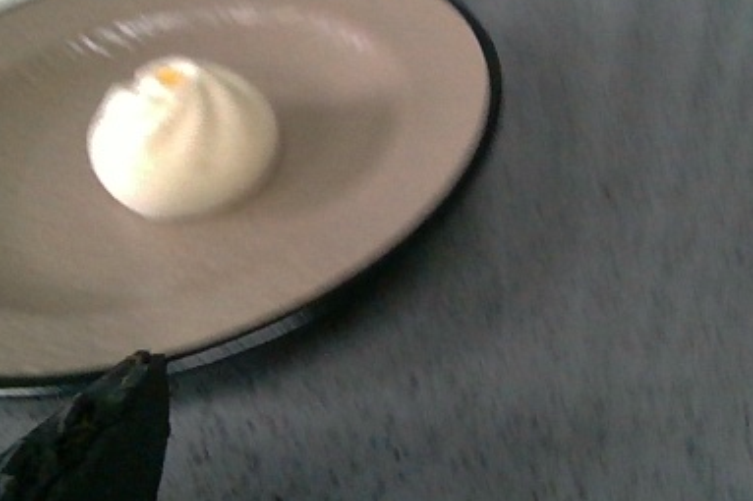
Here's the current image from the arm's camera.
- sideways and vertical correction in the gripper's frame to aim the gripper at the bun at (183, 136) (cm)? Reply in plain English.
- The in-plane displacement from the gripper axis to the bun at (183, 136) amounts to 7.4 cm to the left and 3.0 cm down.
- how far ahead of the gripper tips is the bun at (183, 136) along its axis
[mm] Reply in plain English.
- In the gripper's forward direction, the gap from the tips to the bun at (183, 136) measures 134 mm.
